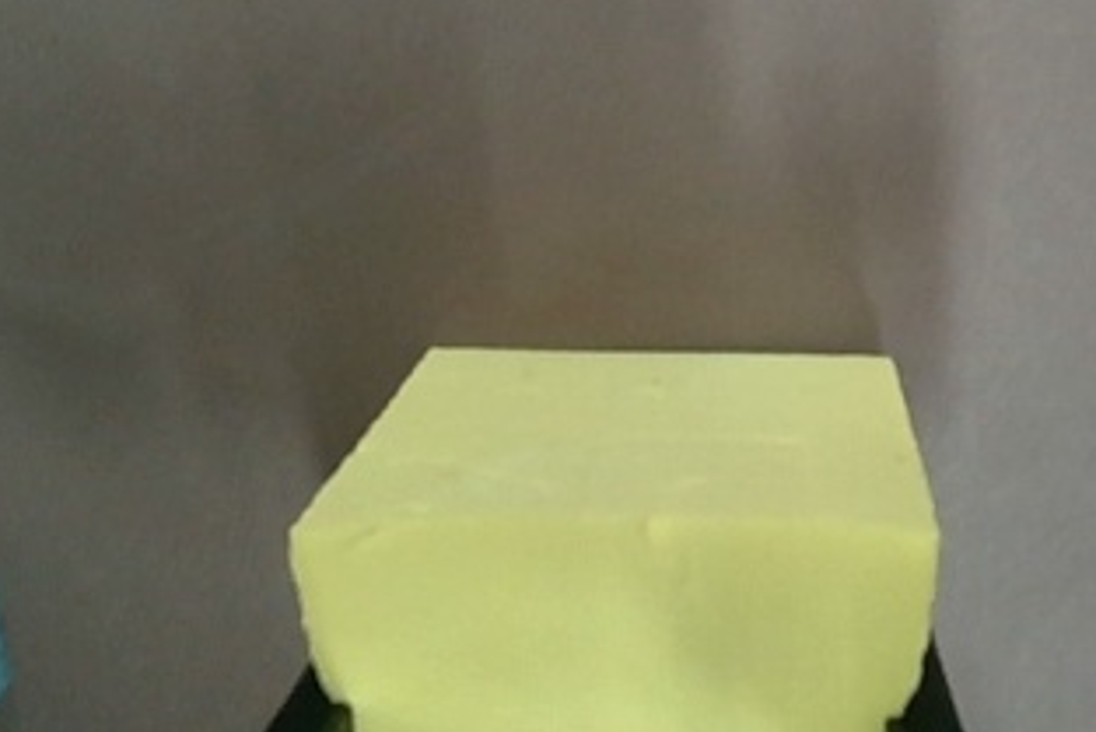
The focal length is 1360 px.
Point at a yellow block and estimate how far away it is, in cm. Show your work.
Position in the image: (618, 586)
Opposite edges: (334, 695), (905, 695)
Size in the image = 905 - 334 = 571 px
True size ~ 5.7 cm
Depth = focal length * true size / size in the image = 1360 * 5.7 / 571 = 13.6 cm
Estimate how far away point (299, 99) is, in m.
0.175
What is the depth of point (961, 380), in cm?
18.7
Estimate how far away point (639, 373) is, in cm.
17.0
